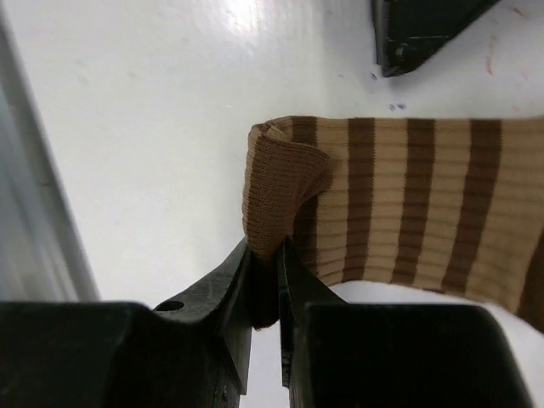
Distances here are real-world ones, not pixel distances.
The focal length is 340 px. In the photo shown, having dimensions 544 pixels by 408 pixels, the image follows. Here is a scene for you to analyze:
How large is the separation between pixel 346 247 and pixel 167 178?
3.78 inches

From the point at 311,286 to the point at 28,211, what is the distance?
0.190 meters

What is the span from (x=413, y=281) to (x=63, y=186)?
19.3 cm

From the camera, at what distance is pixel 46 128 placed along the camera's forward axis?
0.176m

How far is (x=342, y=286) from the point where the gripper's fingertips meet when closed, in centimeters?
5.2

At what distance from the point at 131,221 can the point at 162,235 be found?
0.019m

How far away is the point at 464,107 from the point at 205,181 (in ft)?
0.398

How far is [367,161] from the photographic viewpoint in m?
0.143

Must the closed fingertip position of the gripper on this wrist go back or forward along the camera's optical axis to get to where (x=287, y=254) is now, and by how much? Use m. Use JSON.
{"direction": "back", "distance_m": 0.032}

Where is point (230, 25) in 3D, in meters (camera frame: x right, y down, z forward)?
(-0.021, -0.076, 0.142)

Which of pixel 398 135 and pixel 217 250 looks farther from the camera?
pixel 217 250

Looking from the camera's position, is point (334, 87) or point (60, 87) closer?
point (334, 87)

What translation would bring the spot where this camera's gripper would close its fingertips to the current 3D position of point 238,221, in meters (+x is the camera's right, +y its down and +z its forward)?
(-0.016, -0.009, 0.024)

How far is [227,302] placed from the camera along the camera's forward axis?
79 mm

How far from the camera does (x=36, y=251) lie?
0.205m

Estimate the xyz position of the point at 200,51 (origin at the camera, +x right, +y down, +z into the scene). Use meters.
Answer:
(-0.035, -0.067, 0.148)

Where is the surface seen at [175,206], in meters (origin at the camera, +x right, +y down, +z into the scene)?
(-0.055, 0.002, 0.177)

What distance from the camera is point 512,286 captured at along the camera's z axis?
0.144 metres

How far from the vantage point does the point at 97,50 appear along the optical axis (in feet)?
0.512

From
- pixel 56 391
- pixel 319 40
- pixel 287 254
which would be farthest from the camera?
pixel 319 40

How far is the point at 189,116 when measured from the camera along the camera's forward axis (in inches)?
6.25

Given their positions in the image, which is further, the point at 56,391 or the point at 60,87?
the point at 60,87

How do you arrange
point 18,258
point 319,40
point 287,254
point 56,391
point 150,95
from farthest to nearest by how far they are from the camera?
point 18,258, point 150,95, point 319,40, point 287,254, point 56,391

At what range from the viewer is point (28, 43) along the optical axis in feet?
0.529

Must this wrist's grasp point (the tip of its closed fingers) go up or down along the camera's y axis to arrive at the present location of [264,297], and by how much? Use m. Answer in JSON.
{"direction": "down", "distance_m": 0.019}

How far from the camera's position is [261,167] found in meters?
0.118

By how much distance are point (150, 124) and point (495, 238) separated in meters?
0.167
